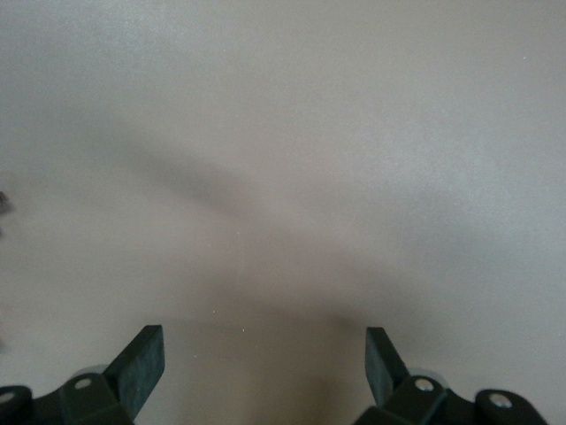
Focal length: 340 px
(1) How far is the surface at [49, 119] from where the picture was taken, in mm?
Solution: About 281 mm.
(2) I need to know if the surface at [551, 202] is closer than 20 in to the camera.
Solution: Yes
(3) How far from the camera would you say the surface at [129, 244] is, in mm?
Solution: Around 316 mm.
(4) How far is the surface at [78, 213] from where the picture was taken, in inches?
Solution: The camera is 12.0 in from the surface at [78, 213].
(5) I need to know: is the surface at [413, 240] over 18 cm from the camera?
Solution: Yes
